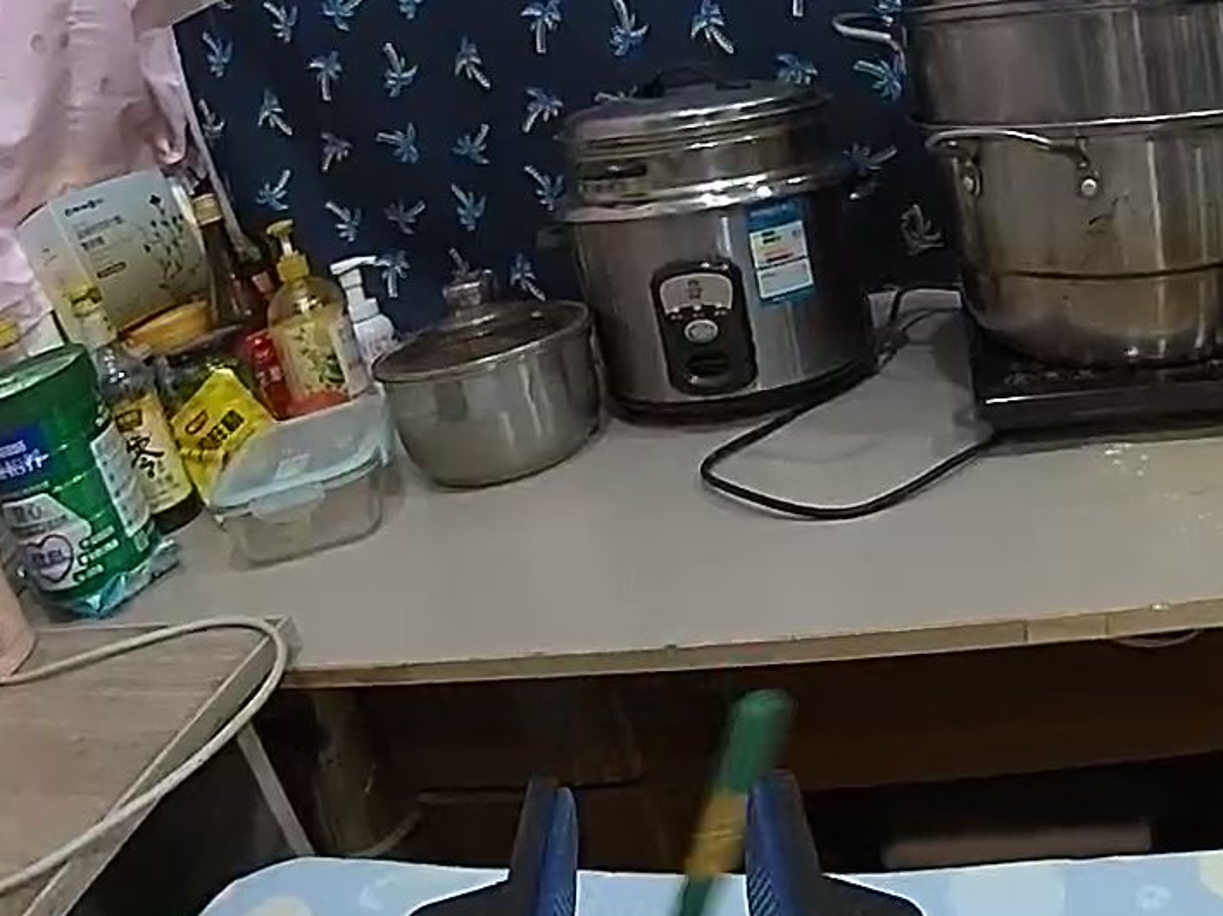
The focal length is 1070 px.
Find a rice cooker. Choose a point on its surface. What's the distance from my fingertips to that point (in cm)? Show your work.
Where the fingertips would meet: at (665, 844), depth ≈ 12.9 cm
Rice cooker: at (711, 197), depth ≈ 77.7 cm
Forward = object depth - fingertip depth = 77.7 - 12.9 = 64.8 cm
Right of the fingertips ≈ 4.0 cm
Down from the fingertips ≈ -30.2 cm
Straight-line distance = √(forward² + right² + down²) = √(64.8² + 4.0² + (-30.2)²) = 71.6 cm
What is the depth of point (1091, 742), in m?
0.67
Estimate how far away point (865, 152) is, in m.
0.99
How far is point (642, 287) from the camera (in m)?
0.82
